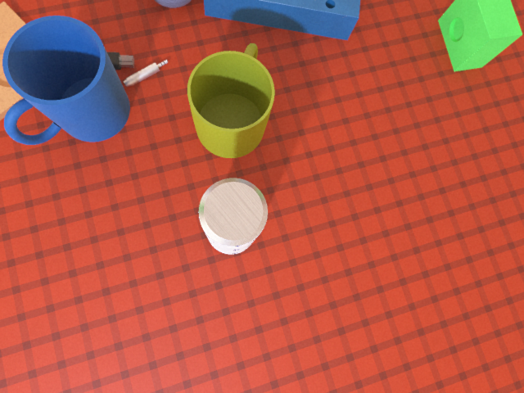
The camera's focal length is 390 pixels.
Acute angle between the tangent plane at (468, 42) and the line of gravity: 0°
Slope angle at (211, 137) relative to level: 89°
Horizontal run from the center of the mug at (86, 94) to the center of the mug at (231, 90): 15 centimeters
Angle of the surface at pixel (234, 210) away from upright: 90°
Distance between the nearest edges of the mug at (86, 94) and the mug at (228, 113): 7 centimeters
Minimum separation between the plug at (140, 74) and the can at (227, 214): 17 centimeters
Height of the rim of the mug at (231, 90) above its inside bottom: 8 centimeters
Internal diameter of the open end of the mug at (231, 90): 8 centimeters
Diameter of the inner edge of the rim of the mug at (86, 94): 8 centimeters
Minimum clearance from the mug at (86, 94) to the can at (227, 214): 14 centimeters
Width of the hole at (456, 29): 3 centimeters
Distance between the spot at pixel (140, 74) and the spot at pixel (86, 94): 12 centimeters
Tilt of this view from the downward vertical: 12°
